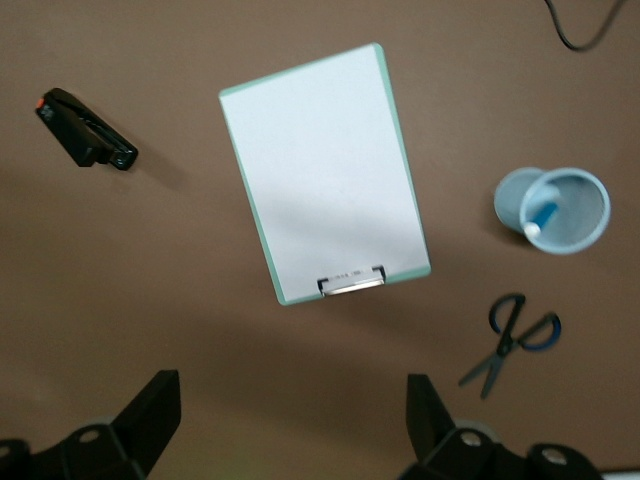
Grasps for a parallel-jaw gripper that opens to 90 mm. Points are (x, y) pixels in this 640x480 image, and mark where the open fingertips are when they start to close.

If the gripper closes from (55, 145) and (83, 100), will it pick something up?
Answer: Yes

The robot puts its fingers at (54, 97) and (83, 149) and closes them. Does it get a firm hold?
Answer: No

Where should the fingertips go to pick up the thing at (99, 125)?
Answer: [[60, 152], [90, 107]]

